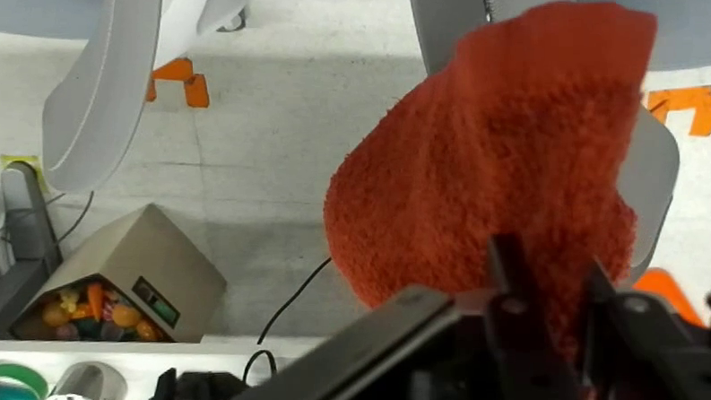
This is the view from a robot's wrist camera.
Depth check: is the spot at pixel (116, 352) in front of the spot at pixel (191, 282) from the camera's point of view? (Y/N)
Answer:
Y.
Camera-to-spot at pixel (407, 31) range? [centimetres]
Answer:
About 129 centimeters.
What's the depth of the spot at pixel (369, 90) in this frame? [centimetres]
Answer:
About 135 centimeters.
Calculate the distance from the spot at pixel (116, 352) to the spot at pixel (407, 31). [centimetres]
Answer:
About 78 centimeters.
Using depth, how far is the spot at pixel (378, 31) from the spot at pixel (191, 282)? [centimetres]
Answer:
About 68 centimeters.
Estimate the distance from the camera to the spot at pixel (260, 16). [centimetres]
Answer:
About 130 centimeters.
